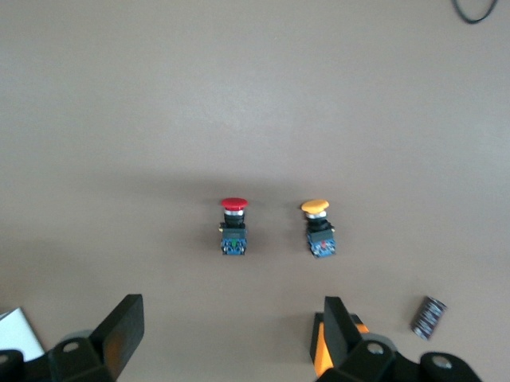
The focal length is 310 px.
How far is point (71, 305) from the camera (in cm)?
46.2
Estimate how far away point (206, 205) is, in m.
0.455
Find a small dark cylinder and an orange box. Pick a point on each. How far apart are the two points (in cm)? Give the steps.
Small dark cylinder: at (429, 317), depth ≈ 48.4 cm
Orange box: at (319, 355), depth ≈ 45.6 cm
Difference across the image ≈ 18.6 cm
Depth difference = 48.4 − 45.6 = 2.8 cm
Straight-line distance = √(difference across the image² + depth difference²) = √(18.6² + 2.8²) = 18.8 cm
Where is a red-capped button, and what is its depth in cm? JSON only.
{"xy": [233, 226], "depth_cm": 44.0}
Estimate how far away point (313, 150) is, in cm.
45.2
